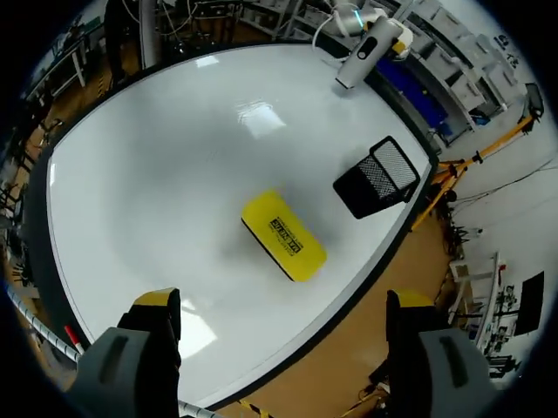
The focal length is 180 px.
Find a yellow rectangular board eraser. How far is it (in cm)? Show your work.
Pixel: (272, 222)
Edges: (253, 199), (314, 273)
Apparent size = √((314 - 253)² + (273 - 199)²) = 96 px
True size ≈ 11.1 cm
Depth = focal length × true size / apparent size = 180 × 11.1 / 96 = 20.8 cm
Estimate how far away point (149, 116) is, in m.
0.223
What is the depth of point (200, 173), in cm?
22.4
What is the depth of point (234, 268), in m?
0.205
